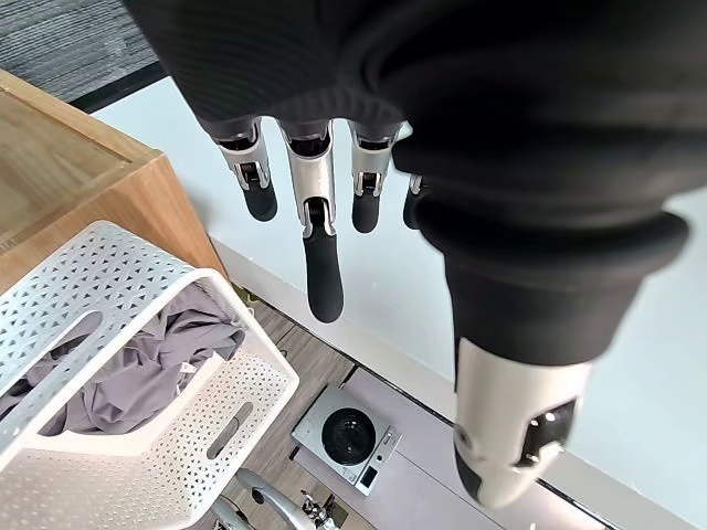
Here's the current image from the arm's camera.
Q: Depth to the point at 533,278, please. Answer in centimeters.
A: 6.9 cm
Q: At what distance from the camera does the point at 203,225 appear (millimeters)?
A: 477 mm
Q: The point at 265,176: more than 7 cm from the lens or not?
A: Yes
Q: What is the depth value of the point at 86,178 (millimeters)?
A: 368 mm
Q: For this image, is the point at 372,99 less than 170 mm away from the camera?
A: Yes
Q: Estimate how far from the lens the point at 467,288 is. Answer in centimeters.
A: 8.1 cm
